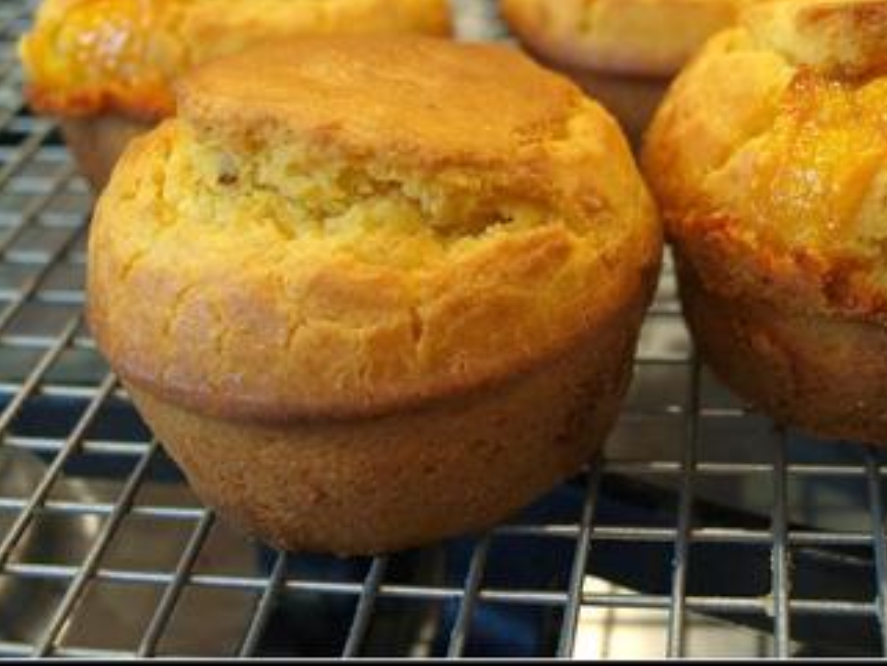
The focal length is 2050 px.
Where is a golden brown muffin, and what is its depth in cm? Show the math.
Pixel: (377, 286)
Opposite edges: (89, 319), (659, 252)
Size in pixels = √((659 - 89)² + (319 - 252)²) = 574 px
True size ≈ 7.4 cm
Depth = focal length · true size / size in pixels = 2050 · 7.4 / 574 = 26.4 cm
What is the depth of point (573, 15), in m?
0.344
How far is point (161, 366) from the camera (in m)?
0.260
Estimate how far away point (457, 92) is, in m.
0.277
